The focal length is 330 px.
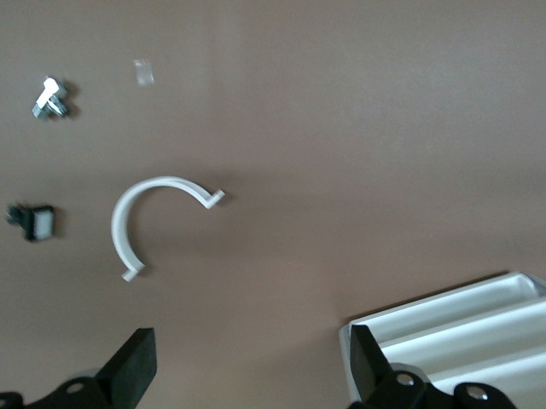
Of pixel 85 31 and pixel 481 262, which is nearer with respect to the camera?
pixel 85 31

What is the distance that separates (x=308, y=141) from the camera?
44.8 centimetres

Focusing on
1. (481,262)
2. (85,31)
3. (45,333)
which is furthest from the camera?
(45,333)

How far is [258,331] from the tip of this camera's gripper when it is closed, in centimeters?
37.9

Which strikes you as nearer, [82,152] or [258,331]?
[82,152]

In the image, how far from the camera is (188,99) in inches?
17.47

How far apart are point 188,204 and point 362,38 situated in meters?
0.320

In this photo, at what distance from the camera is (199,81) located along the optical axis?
1.436 feet

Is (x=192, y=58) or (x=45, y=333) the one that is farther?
(x=45, y=333)

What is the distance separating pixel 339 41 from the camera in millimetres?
418

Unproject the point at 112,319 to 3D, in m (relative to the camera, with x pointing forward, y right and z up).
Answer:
(0.527, -0.263, -0.180)

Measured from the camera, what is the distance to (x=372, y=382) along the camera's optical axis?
115 millimetres

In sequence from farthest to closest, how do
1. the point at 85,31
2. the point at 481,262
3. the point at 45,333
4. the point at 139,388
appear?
the point at 45,333
the point at 481,262
the point at 85,31
the point at 139,388

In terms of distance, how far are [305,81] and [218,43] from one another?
4.84 inches

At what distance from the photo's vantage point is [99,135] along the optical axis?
1.513 ft

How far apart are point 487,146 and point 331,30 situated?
256 millimetres

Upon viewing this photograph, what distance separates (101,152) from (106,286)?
20.8 centimetres

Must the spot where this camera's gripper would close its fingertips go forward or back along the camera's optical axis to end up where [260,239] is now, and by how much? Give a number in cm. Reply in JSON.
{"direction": "forward", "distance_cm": 31.9}

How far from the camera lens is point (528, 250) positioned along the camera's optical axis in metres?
0.466

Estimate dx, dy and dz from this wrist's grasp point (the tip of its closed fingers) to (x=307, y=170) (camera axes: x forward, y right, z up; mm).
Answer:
(293, 54, 114)

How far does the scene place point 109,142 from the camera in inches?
18.22

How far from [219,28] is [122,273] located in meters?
0.381

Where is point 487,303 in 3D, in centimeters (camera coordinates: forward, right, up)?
(46.0, 29.8, -13.4)

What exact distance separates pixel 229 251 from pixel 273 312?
118mm

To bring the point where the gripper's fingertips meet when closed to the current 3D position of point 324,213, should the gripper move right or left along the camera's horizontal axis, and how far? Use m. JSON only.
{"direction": "right", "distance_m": 0.080}

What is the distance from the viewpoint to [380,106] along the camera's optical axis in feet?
1.421

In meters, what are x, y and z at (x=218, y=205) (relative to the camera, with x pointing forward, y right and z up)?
(0.475, -0.082, 0.004)
